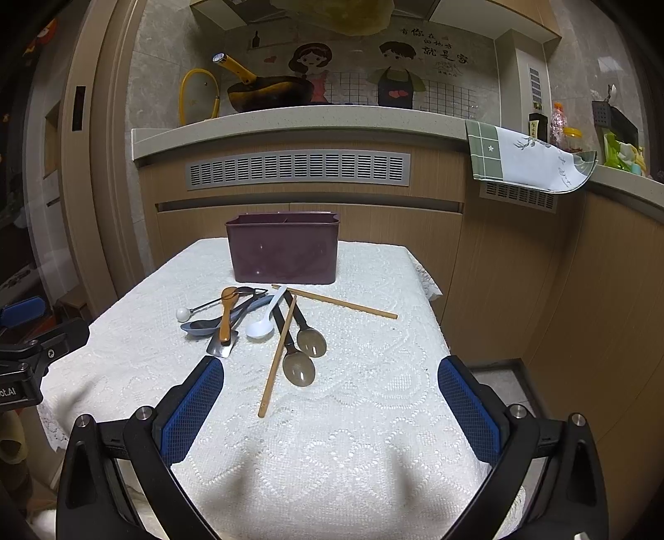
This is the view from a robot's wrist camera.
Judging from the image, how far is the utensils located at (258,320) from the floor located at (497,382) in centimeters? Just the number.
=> 96.1
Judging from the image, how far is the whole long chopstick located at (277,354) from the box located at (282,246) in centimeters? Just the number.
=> 18.7
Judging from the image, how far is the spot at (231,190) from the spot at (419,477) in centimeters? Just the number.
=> 68.9
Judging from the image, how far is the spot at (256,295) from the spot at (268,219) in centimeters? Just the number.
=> 15.5
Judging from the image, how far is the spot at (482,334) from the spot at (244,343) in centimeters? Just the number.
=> 76.0
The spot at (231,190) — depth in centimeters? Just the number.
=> 60.8
